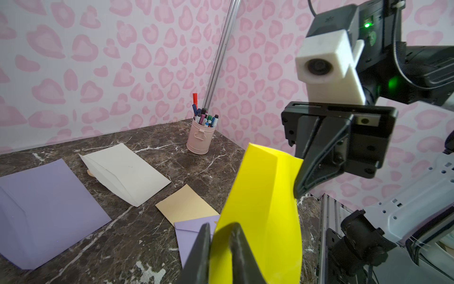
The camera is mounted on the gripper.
1. The yellow envelope at pixel [183, 206], left or right of the fingertips, and how much? No need to be exact.
0.10 meters to the left
2. The lilac envelope at pixel [51, 212], left or right of the fingertips, and how much? No need to be exact.
0.33 meters to the left
3. Compute the distance along the gripper's forward axis from the finger tips to the lilac envelope at pixel [51, 212]. No need to be exact.
0.15 meters
